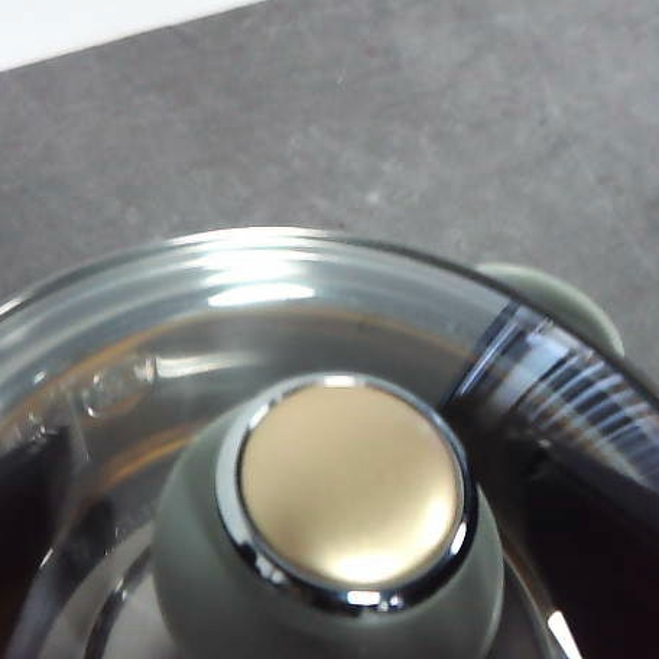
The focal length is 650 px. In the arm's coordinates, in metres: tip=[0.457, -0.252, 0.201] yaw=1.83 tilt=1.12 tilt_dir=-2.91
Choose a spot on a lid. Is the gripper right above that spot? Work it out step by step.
Lid: at (140, 344)
Spot straight below the gripper: (287, 445)
Offset right in the image ≈ -0.044 m
Offset up in the image ≈ 0.067 m
Image right, in the arm's axes = (cos(yaw), sin(yaw)) = (cos(1.83), sin(1.83)) = (-0.256, 0.967)
Image up, in the arm's axes = (-sin(yaw), cos(yaw)) = (-0.967, -0.256)
Move = offset right × image right + offset up × image up = -0.044 × (-0.256, 0.967) + 0.067 × (-0.967, -0.256) = (-0.054, -0.060) m
Goal = tip + move = (0.457, -0.252) + (-0.054, -0.060) = (0.403, -0.312) m
Distance to move = √((-0.054)² + (-0.060)²) = 0.081 m
Lined up (within 0.02 m)? 0.081 ≥ 0.02, so no
